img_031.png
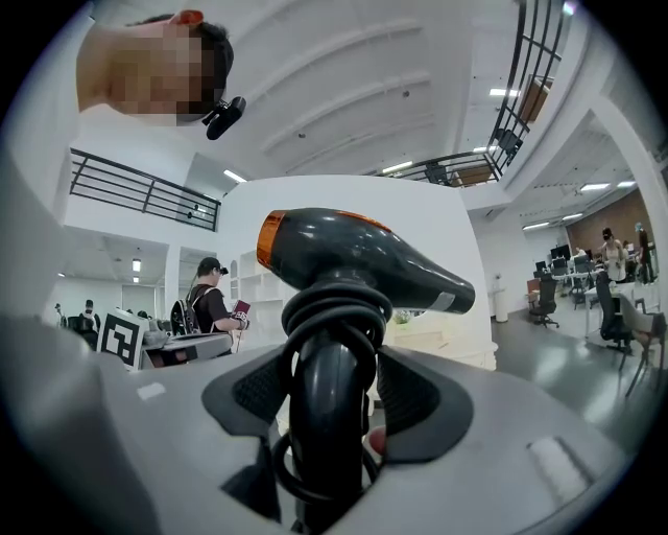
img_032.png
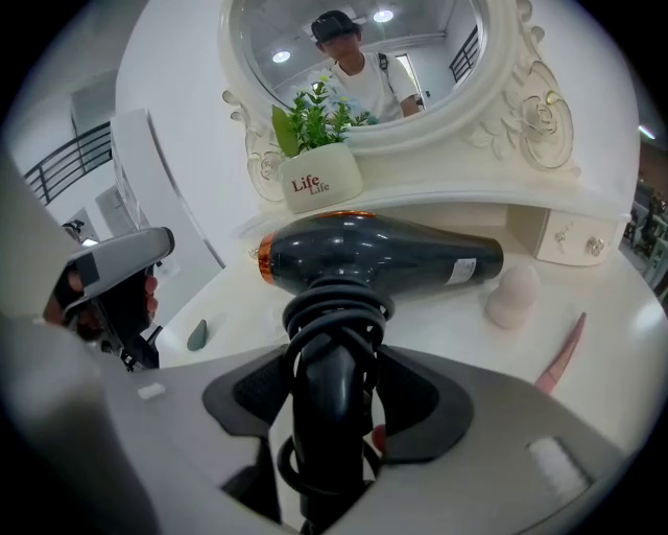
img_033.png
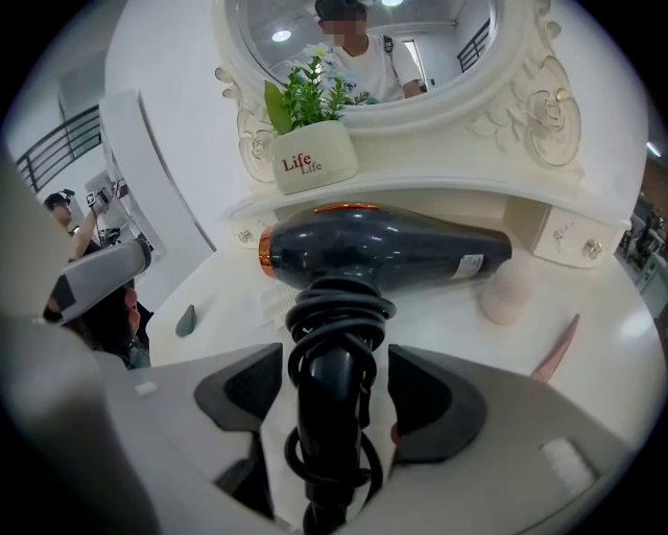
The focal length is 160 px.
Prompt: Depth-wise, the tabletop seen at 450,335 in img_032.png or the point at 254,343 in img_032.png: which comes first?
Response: The tabletop seen at 450,335 in img_032.png

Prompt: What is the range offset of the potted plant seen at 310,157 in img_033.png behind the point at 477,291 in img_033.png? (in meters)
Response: About 0.06 m

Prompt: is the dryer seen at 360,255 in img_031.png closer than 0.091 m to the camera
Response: No

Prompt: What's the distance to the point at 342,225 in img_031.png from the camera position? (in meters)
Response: About 0.12 m

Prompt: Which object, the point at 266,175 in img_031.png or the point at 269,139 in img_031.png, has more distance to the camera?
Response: The point at 266,175 in img_031.png

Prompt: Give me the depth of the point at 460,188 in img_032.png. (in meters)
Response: About 0.13 m

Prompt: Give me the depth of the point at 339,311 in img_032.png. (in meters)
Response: About 0.10 m

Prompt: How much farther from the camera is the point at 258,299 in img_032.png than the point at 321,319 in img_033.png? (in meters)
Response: 0.14 m

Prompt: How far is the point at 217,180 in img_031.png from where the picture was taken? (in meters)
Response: About 3.32 m

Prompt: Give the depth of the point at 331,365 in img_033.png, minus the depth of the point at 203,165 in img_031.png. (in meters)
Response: -2.73 m

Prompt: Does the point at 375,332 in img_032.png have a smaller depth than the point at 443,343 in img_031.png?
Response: Yes

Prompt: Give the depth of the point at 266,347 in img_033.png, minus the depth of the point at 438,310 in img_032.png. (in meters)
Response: -0.04 m

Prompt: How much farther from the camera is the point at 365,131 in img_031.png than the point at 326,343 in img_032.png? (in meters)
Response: 3.37 m

